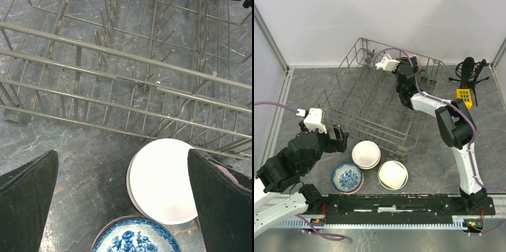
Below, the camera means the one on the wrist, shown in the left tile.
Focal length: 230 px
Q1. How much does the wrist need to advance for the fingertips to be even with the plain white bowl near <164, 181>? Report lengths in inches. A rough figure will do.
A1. 2 inches

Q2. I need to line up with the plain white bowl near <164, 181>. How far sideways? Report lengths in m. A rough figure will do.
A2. right: 0.05 metres

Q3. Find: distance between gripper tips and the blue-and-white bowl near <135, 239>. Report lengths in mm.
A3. 216 millimetres

